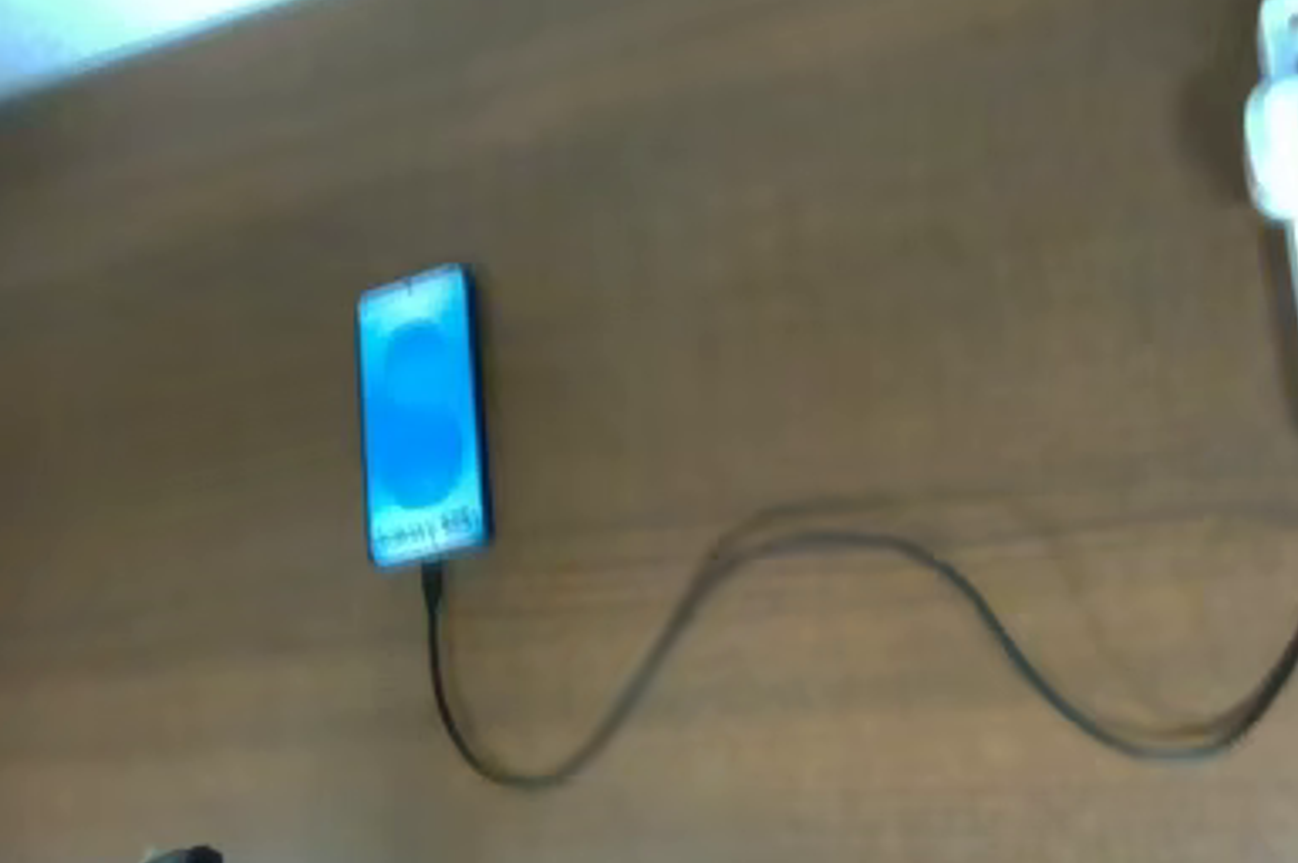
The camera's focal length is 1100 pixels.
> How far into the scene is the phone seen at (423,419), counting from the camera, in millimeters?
Maybe 595 millimeters.
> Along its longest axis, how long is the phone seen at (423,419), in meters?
Roughly 0.162 meters at its longest.
